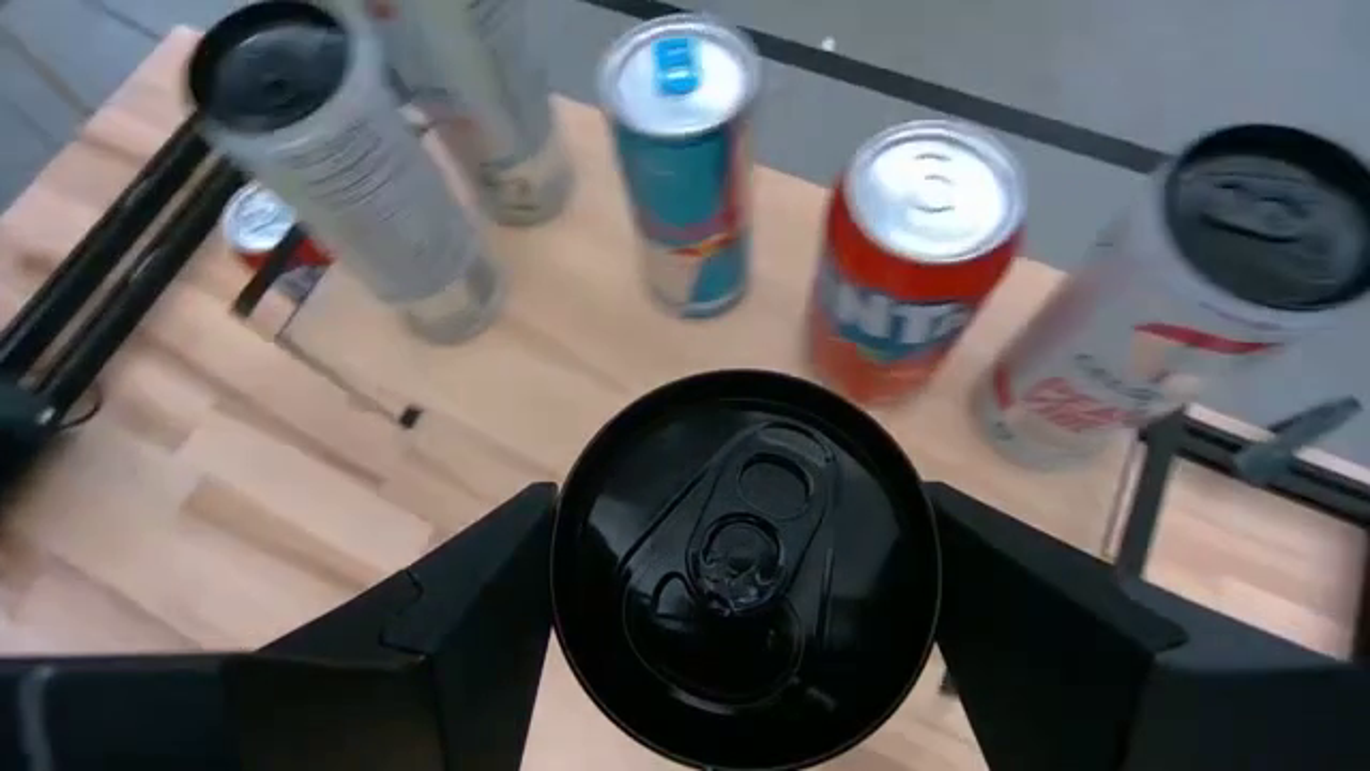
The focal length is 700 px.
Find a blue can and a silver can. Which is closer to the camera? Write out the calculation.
Blue can: pixel (681, 65), depth ≈ 23.2 cm
Silver can: pixel (467, 65), depth ≈ 26.8 cm
Compare the depths: 23.2 < 26.8
Closer to the camera: blue can
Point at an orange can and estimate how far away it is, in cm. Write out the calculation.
Location: (925, 210)
Edge pixels: (828, 208), (979, 305)
Size in pixels = √((979 - 828)² + (305 - 208)²) = 179 px
Real size ≈ 5.9 cm
Distance = focal length · real size / size in pixels = 700 · 5.9 / 179 = 23.1 cm
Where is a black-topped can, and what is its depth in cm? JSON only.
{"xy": [1225, 268], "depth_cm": 16.9}
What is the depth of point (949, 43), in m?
1.657
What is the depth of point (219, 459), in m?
0.500
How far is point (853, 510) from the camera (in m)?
0.096
